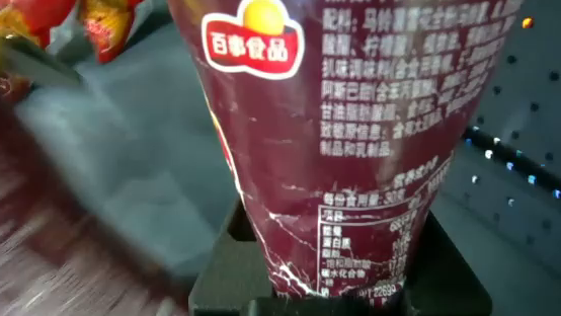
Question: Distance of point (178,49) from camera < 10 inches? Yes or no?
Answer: no

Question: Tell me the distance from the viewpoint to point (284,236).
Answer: 2.4 inches

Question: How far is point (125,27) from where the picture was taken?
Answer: 17.8 inches

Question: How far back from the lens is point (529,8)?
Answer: 6.8 inches

